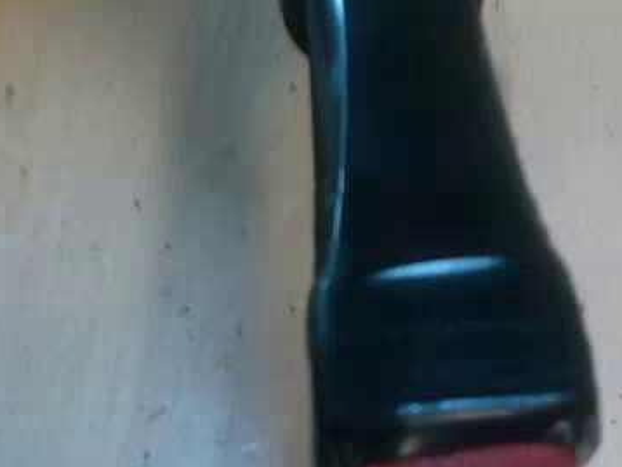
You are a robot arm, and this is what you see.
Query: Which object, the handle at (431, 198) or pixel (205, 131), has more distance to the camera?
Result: pixel (205, 131)
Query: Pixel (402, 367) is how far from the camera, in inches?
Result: 3.7
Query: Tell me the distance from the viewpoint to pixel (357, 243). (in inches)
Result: 4.1
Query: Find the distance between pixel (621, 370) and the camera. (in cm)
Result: 25.0
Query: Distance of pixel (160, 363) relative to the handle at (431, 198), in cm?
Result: 15.7
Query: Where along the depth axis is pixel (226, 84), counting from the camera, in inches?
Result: 11.3
